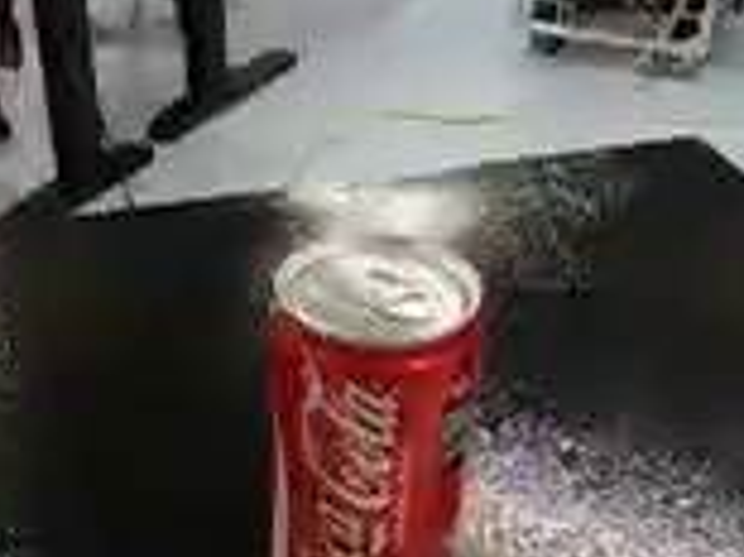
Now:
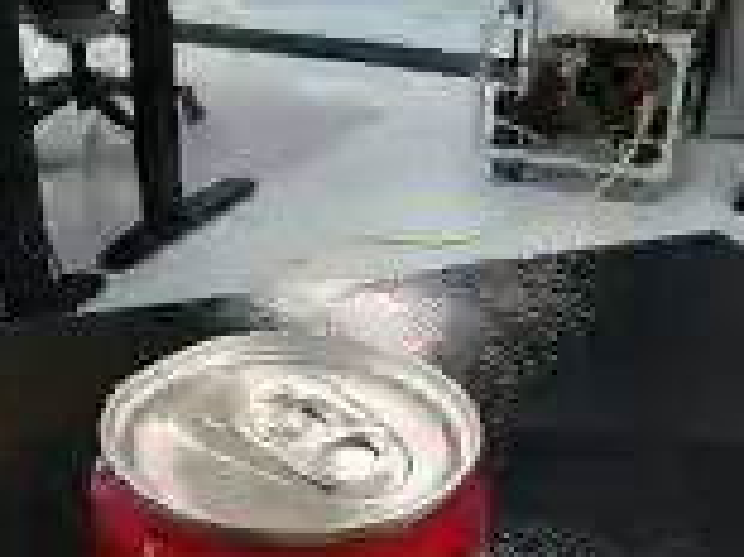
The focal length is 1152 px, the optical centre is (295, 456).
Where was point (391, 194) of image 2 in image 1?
[429, 68]
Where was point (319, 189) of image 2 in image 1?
[358, 62]
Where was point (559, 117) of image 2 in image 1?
out of view
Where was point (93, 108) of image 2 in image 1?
out of view
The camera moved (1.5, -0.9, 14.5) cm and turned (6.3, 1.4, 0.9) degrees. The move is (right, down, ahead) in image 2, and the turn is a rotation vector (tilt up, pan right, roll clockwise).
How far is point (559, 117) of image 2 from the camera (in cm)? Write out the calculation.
In image 1: out of view, so can't triangulate
Estimated depth ≈ 290.7 cm
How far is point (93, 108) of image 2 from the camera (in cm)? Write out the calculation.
In image 1: out of view, so can't triangulate
Estimated depth ≈ 325.3 cm
